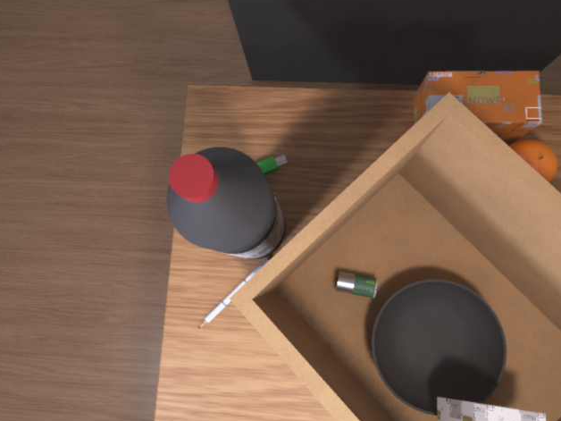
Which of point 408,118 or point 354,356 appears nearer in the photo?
point 354,356

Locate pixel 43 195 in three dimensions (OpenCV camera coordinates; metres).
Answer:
(-0.708, -0.045, 1.256)

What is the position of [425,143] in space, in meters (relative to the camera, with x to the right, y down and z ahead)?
(0.153, -0.071, 0.443)

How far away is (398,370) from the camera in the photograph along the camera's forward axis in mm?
527

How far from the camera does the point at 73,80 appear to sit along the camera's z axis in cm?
130.5

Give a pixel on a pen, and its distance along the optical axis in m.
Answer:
(226, 298), 0.564 m

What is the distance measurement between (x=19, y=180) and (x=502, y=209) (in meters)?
1.323

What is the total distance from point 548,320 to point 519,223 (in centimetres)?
20.8

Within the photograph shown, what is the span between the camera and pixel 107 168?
1.254 metres

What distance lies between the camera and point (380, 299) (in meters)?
0.554

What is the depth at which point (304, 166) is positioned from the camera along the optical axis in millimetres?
591

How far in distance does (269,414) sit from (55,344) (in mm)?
898

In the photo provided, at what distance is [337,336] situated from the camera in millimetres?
551

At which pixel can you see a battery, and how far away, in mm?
(356, 284), 534 mm

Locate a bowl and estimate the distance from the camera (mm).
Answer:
(439, 345), 536 mm

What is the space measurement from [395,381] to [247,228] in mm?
310

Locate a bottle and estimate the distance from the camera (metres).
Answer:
[224,204], 0.308 metres

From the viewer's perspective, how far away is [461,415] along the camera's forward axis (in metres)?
0.433

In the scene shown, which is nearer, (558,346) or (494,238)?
(494,238)

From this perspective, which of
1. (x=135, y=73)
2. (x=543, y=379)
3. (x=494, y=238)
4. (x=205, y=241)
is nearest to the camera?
(x=205, y=241)

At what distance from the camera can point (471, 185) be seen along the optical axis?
43.1cm
